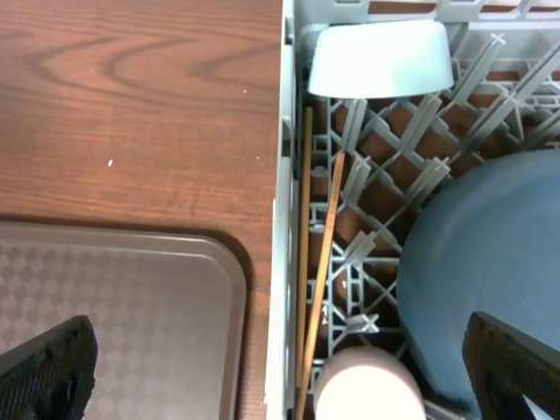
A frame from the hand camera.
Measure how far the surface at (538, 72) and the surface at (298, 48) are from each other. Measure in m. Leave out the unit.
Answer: 0.199
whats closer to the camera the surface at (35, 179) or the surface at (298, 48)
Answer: surface at (298, 48)
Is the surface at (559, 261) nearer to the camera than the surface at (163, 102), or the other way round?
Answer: surface at (559, 261)
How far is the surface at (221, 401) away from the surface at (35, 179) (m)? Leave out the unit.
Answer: 0.277
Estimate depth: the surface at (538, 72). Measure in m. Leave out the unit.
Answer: 0.313
